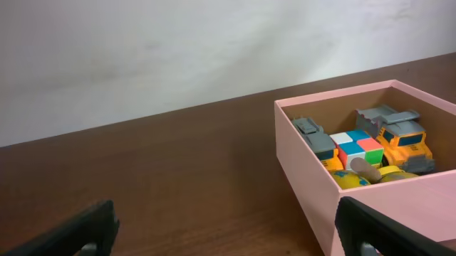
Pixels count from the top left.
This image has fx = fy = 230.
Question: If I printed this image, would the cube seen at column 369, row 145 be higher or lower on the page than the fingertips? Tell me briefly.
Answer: The cube seen at column 369, row 145 is higher in the image.

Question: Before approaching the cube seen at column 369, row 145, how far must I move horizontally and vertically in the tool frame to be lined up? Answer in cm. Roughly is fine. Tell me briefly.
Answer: Go 19 cm right and 8 cm down.

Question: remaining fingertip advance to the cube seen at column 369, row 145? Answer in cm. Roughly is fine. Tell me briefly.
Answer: Close to 19 cm.

